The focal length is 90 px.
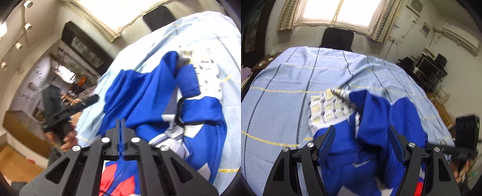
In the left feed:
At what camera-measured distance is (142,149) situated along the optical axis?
2.52 inches

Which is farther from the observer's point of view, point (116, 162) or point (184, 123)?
point (116, 162)

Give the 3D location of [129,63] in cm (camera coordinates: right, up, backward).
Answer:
(5.3, 17.7, -44.4)

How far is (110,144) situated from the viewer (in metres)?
0.076

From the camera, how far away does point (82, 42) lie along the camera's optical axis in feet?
4.811

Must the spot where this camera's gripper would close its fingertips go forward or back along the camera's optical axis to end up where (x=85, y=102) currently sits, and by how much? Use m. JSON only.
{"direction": "forward", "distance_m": 0.056}

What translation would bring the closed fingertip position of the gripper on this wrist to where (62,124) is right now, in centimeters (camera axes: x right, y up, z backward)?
(-13.5, -2.6, -5.5)

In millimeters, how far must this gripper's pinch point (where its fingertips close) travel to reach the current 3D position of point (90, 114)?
348

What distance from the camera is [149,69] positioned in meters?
0.281

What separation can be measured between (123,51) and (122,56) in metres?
0.111

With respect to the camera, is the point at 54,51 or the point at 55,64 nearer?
the point at 54,51

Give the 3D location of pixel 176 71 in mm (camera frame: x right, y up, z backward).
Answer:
(124, 59, -169)

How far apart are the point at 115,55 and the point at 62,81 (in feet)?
11.454

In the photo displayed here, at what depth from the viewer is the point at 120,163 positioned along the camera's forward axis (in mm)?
156

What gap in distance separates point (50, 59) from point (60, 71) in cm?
71.5

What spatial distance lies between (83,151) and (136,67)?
13.55 inches

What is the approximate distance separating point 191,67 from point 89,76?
261.2 cm

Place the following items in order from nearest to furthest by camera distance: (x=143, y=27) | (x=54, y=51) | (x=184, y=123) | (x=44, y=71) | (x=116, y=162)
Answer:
(x=184, y=123) < (x=116, y=162) < (x=143, y=27) < (x=54, y=51) < (x=44, y=71)

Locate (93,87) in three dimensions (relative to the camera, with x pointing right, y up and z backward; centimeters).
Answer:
(-72.7, 30.2, -247.4)

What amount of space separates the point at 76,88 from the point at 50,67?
172.6 centimetres

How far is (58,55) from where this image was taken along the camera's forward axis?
7.354 ft

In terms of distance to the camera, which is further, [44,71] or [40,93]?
[44,71]

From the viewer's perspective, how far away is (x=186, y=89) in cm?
13.8

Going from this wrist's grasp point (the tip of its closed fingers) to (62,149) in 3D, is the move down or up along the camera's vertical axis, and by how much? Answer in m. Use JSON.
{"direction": "down", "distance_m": 0.090}

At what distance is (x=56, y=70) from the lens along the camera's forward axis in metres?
3.272

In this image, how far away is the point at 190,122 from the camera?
4.09 inches

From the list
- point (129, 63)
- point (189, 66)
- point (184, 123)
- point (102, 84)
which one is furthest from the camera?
point (102, 84)
